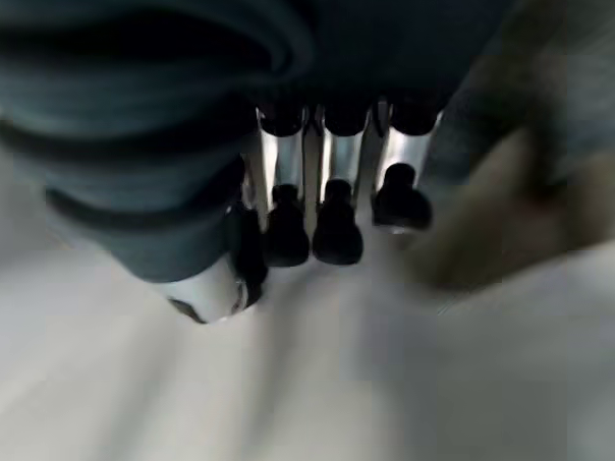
Q: Estimate depth: the point at (x=326, y=127).
A: Around 0.101 metres
Q: Does the point at (x=132, y=250) sit beyond the 0.11 metres mark from the camera? (yes/no)
A: No
Q: Is the point at (x=217, y=260) nearer to the camera than the point at (x=151, y=136), or the other way round?
A: The point at (x=151, y=136)
Q: From the camera's viewpoint, is the point at (x=359, y=146) closer in than the point at (x=374, y=35)? (yes/no)
A: No
Q: Is the point at (x=320, y=138) in excess of 0.08 metres from the lens? (yes/no)
A: Yes
